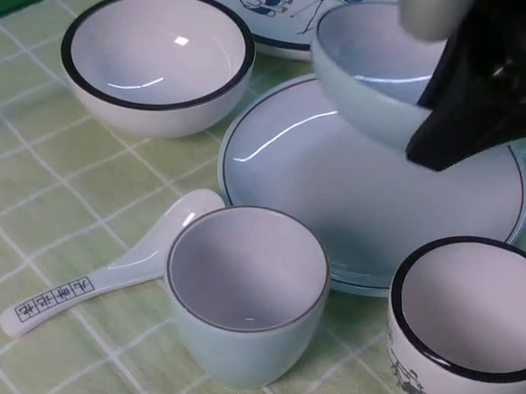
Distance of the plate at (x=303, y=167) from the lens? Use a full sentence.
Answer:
The camera is separated from the plate at (x=303, y=167) by 484 mm.
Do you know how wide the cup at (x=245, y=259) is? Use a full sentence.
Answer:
The cup at (x=245, y=259) has a width of 68 mm.
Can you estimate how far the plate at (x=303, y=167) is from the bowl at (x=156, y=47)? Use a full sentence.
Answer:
The distance separating the bowl at (x=156, y=47) and the plate at (x=303, y=167) is roughly 126 mm.
